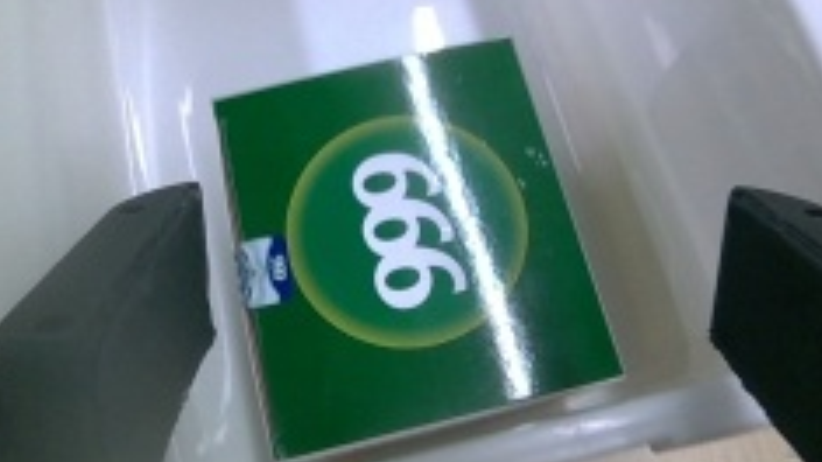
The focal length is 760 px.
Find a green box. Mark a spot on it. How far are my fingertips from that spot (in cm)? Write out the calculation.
Where the fingertips would meet: pixel (454, 229), depth: about 11.2 cm
Green box: pixel (424, 306), depth: about 16.7 cm
Ahead = object depth - fingertip depth = 16.7 - 11.2 = 5.5 cm
Right of the fingertips: about -0.2 cm
Down from the fingertips: about 2.0 cm
Total distance = sqrt(ahead^2 + right^2 + down^2) = sqrt(5.5^2 + (-0.2)^2 + 2.0^2) = 5.9 cm
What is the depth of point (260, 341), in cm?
16.7
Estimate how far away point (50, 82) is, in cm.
22.7
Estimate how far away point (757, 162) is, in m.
0.17
